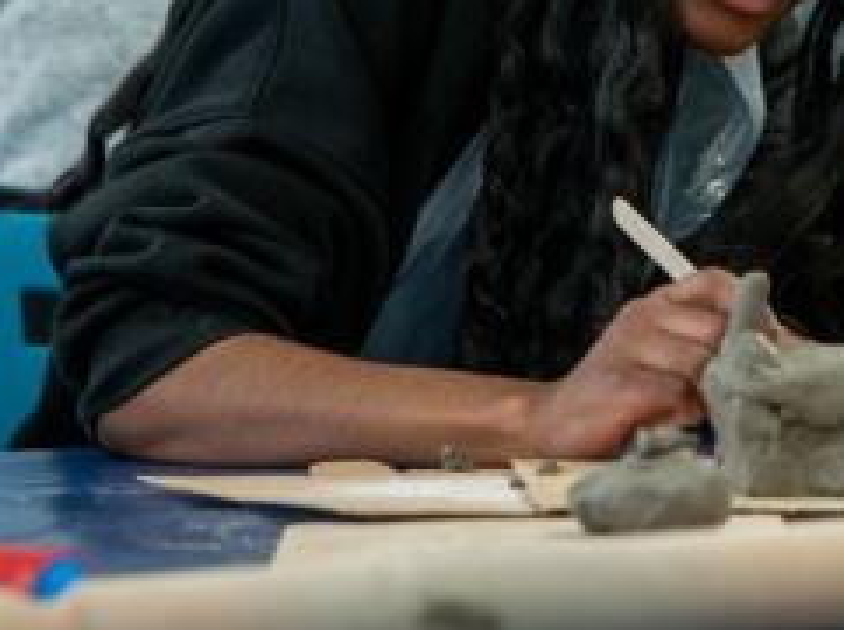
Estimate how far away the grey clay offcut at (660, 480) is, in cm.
157.7
